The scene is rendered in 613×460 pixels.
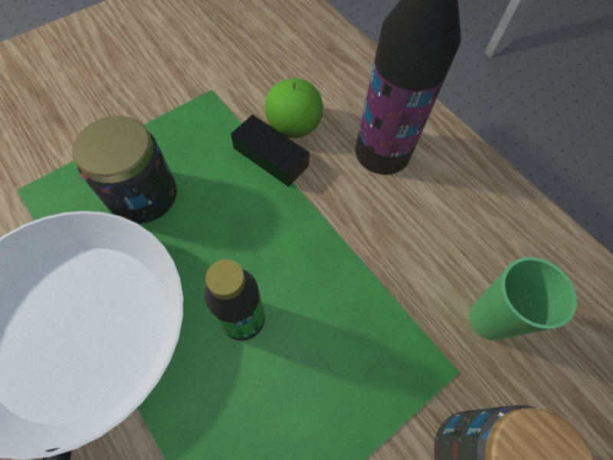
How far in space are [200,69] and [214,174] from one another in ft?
0.626

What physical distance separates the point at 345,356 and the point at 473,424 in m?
0.144

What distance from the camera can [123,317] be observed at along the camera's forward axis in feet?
1.471

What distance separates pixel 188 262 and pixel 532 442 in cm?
36.9

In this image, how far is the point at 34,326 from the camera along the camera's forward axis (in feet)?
1.448

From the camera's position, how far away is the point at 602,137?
143.1 cm

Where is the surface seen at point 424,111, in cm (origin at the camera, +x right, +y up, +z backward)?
(12.7, 12.7, -44.6)

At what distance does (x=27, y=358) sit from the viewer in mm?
427

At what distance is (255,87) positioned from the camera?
60.7 cm

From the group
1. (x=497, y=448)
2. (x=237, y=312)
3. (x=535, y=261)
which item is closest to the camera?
(x=497, y=448)

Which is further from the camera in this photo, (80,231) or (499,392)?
(80,231)

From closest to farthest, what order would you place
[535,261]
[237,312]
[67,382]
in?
1. [237,312]
2. [535,261]
3. [67,382]

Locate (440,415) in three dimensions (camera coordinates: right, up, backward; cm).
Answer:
(13.6, -18.8, -42.1)

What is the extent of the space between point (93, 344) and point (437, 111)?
1.735 feet

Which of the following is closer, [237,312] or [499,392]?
[237,312]

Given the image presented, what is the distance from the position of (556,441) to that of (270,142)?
412 millimetres

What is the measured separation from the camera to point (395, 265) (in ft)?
1.611

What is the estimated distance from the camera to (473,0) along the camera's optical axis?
5.674 ft

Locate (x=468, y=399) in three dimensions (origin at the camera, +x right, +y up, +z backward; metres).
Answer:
(0.167, -0.174, -0.429)

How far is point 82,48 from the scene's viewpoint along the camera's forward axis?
2.067 feet

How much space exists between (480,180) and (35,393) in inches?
22.19

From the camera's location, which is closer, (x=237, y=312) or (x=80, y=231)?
(x=237, y=312)

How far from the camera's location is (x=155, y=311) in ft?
1.484
